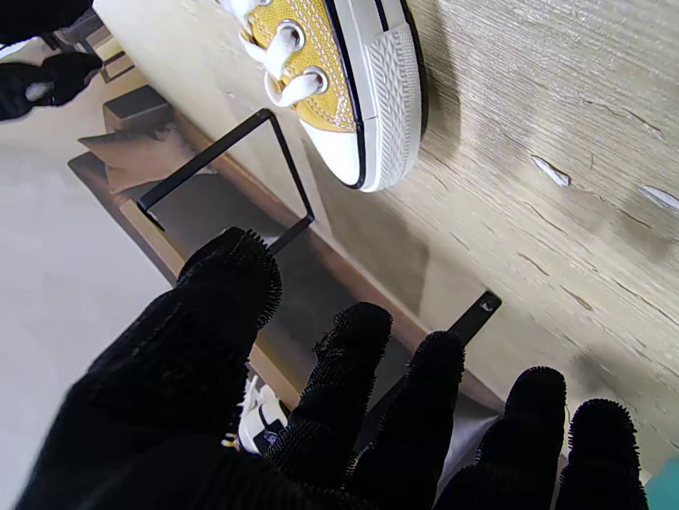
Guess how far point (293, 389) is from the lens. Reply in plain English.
Roughly 27.8cm from the viewpoint.

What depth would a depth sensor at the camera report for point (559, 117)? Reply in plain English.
Around 13.9cm.

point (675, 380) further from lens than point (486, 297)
No.

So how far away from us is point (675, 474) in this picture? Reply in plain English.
About 18.7cm.

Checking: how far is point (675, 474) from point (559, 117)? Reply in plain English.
About 20.1cm.

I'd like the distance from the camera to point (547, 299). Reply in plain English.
The camera is 22.6cm from point (547, 299).

